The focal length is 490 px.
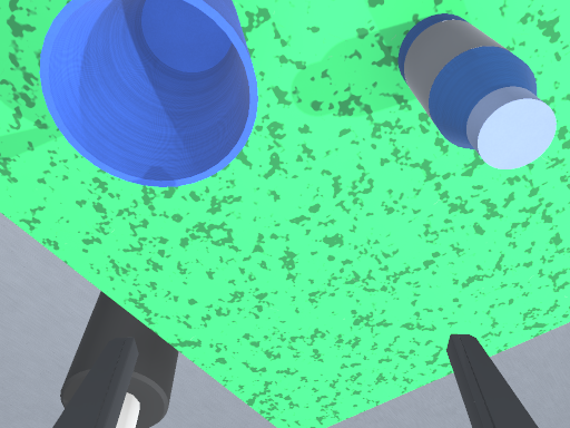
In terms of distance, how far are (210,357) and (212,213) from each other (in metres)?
0.147

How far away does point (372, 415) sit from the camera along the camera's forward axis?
6.330ft

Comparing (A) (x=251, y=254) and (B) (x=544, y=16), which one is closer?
(B) (x=544, y=16)

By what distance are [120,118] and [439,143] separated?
194mm

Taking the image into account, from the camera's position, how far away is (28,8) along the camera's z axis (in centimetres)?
25.9

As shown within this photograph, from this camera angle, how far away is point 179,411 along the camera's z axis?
187.8cm

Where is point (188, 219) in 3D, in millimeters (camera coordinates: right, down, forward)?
(-66, 3, 337)

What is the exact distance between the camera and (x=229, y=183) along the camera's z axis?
1.057 ft

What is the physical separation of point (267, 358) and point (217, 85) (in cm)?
25.3

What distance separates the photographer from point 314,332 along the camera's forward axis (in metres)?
0.404

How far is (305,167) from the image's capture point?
0.317 m

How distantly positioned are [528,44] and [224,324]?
288 mm

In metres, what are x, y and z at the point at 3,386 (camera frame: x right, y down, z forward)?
(-1.006, 0.616, 1.760)

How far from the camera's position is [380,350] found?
1.375 feet

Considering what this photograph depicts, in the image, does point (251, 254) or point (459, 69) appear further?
point (251, 254)

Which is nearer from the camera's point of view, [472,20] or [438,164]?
[472,20]

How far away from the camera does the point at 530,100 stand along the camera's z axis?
18.3cm

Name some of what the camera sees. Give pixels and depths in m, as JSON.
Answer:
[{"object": "cup", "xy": [150, 86], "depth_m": 0.250}, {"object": "bottle", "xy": [477, 91], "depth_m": 0.199}]
